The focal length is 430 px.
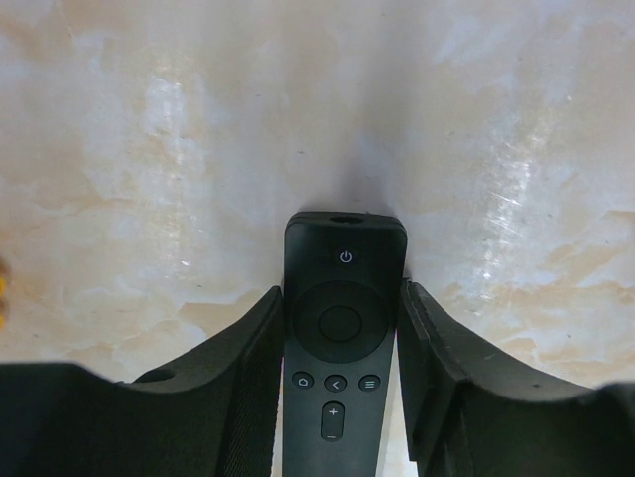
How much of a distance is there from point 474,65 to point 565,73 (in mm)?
26

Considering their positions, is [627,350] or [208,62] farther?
[627,350]

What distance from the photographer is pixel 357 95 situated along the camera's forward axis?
0.125 m

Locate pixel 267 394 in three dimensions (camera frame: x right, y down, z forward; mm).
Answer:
(-13, 39, 110)

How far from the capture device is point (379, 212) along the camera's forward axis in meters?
0.139

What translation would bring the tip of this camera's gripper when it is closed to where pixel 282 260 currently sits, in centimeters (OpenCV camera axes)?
(-2.2, -1.2, 0.0)

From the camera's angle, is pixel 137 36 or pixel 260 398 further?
pixel 137 36

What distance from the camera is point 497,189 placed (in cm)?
13.3

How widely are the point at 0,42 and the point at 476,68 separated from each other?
137 mm

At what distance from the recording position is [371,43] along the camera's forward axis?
0.120 meters

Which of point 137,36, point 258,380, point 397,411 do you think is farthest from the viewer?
point 397,411

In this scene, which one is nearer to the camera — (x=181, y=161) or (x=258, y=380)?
(x=258, y=380)

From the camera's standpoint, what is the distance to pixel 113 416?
0.043 m

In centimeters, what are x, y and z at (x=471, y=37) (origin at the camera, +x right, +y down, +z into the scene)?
(4.3, -5.6, 11.6)

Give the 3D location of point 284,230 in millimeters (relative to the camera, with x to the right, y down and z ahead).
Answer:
(-11, -3, 144)

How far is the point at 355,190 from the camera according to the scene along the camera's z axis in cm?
13.7

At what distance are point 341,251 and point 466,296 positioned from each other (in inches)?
2.02

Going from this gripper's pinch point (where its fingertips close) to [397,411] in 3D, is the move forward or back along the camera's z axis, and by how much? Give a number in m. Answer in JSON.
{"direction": "forward", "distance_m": 0.023}

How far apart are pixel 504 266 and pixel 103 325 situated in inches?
5.82

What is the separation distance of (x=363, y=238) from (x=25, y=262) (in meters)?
0.120

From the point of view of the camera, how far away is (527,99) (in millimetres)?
121

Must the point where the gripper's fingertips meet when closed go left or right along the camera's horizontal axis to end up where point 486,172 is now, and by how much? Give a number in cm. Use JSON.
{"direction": "right", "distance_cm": 4.3}

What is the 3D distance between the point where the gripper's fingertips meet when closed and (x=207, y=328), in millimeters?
55

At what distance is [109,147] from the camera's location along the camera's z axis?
138 mm

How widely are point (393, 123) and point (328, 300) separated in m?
0.058

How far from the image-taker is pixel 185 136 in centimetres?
13.5

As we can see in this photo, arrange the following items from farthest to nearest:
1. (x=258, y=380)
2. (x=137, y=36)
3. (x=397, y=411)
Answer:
(x=397, y=411)
(x=137, y=36)
(x=258, y=380)
